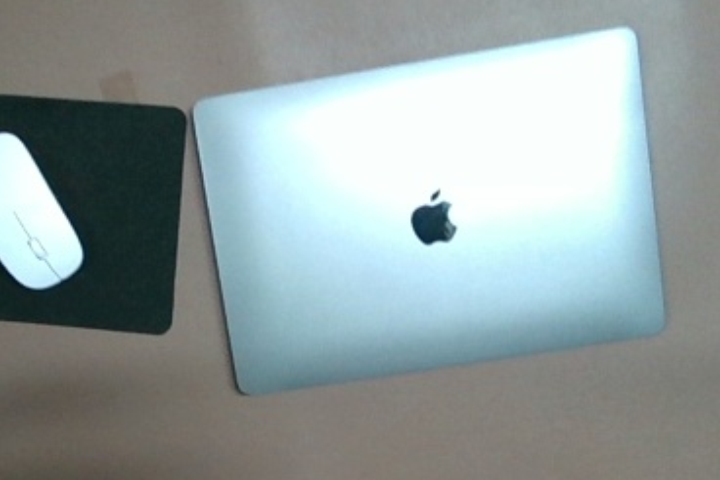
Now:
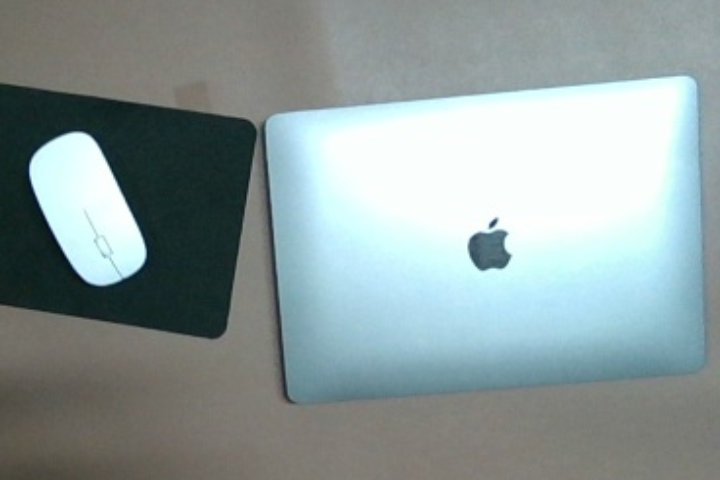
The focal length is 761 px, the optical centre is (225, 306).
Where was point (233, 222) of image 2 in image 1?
[170, 214]
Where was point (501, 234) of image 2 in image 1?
[445, 205]
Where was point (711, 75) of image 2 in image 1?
[650, 24]
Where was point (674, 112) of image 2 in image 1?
[619, 68]
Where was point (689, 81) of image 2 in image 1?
[628, 32]
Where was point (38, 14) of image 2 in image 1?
out of view
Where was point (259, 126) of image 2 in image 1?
[187, 113]
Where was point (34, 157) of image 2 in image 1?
out of view
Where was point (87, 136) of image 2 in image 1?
[12, 136]
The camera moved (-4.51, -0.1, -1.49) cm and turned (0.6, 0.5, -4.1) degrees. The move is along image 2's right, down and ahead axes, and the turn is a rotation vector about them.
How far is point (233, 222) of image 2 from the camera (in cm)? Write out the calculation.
Match in image 1: (170, 214)
Lens distortion: small
Corrected for the turn = (170, 214) rotated by (-0.6, -0.5, 4.1) degrees = (170, 218)
Parallax in x = 170 - 233 = -63 px
Pixels from centre = 170 - 225 = -55 px
Depth = (focal length * move right - pixels from centre * move ahead) / parallax = (761 * (-4.51) - (-55) * (-1.49)) / (-63) = (-3432.11 - 81.95) / (-63) = -3514.06 / (-63) = 55.8 cm
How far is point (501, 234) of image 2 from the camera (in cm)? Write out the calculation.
Match in image 1: (445, 205)
Lens distortion: small
Corrected for the turn = (445, 205) rotated by (-0.6, -0.5, 4.1) degrees = (444, 229)
Parallax in x = 444 - 501 = -57 px
Pixels from centre = 444 - 225 = 219 px
Depth = (focal length * move right - pixels from centre * move ahead) / parallax = (761 * (-4.51) - 219 * (-1.49)) / (-57) = (-3432.11 - (-326.31)) / (-57) = -3105.8 / (-57) = 54.5 cm
